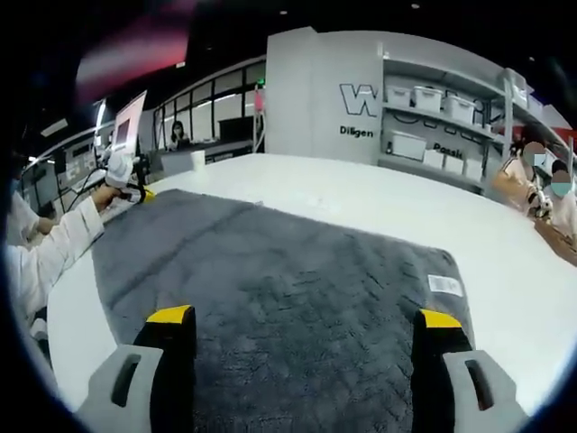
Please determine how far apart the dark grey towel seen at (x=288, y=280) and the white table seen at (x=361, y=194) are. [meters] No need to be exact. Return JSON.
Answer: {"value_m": 0.35}
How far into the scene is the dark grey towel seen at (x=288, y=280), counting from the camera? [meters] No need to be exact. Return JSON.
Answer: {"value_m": 0.21}
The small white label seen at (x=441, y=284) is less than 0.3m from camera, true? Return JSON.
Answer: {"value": true}
